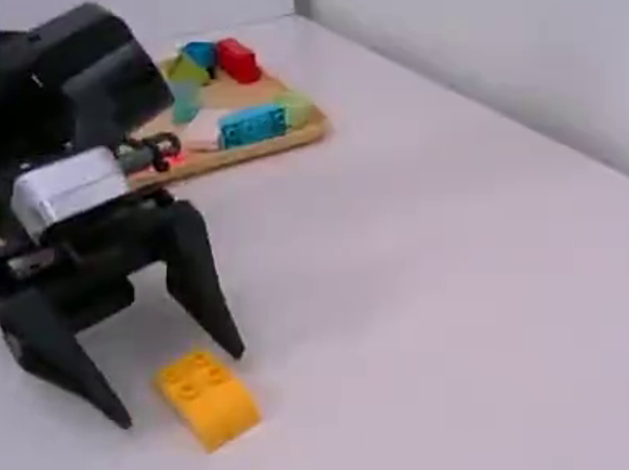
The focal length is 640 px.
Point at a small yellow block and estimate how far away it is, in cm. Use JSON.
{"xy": [215, 404], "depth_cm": 31.9}
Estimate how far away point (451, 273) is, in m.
0.431
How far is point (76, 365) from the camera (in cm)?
30.3
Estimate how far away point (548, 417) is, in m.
0.333
